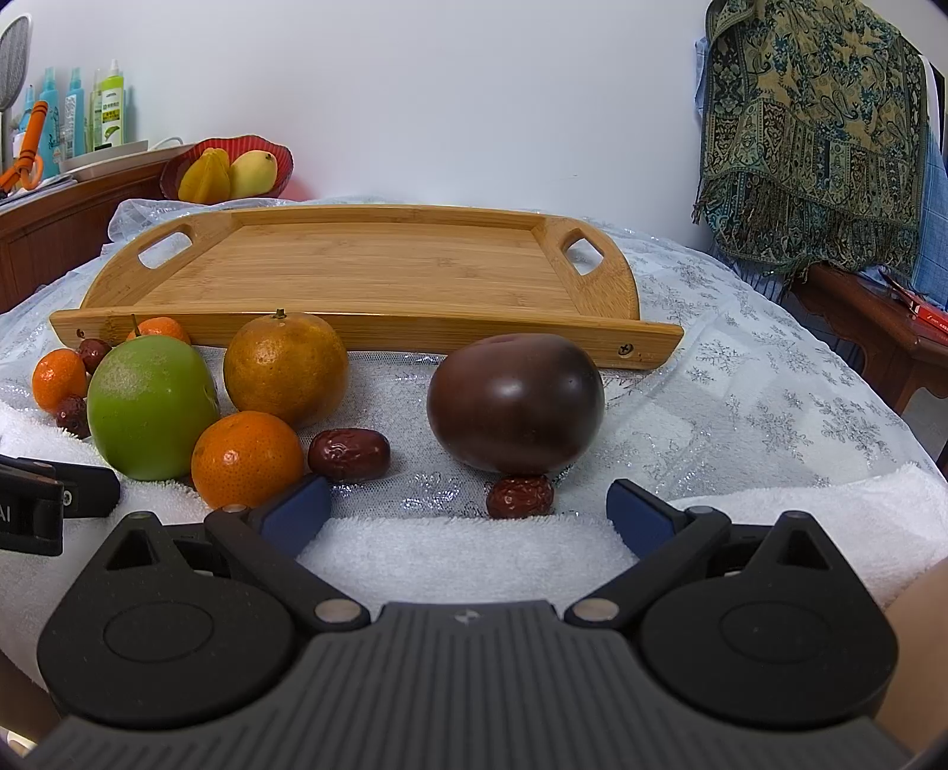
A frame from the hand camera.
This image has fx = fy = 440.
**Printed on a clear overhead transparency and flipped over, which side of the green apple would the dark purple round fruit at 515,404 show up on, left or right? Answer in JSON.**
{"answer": "left"}

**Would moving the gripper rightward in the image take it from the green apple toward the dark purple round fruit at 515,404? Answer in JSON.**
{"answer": "yes"}

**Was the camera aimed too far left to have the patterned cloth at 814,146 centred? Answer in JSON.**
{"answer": "yes"}

